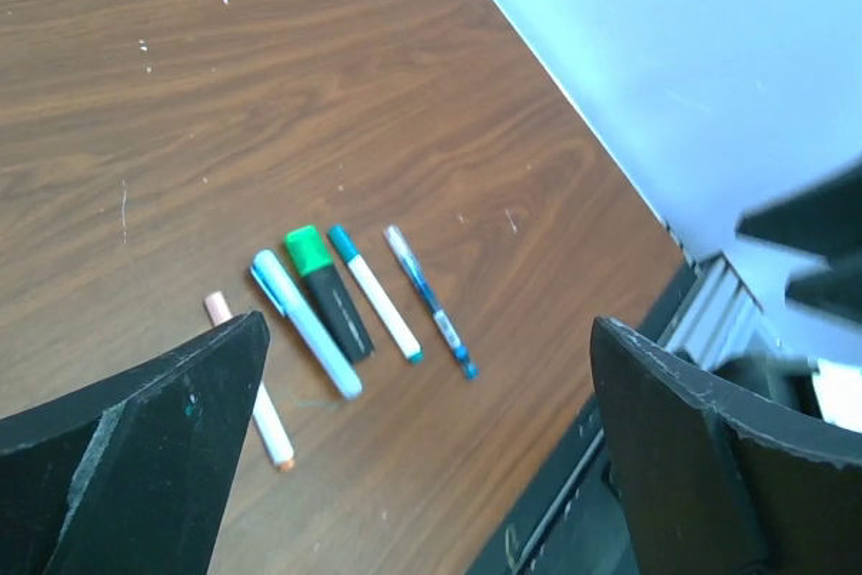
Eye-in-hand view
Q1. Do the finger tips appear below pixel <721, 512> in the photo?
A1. no

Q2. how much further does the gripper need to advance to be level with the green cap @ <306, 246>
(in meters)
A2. 0.185 meters

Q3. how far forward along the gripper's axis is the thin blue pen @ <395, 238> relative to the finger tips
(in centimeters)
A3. 23.0 centimeters

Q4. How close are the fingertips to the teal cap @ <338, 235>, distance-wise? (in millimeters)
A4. 300 millimeters

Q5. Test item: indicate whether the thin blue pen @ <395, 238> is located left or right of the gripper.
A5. left

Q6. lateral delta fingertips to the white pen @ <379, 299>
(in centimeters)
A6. left by 5.0 centimeters

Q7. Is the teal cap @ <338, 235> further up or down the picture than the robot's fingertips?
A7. up

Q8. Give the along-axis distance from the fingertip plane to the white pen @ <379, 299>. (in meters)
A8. 0.170 meters

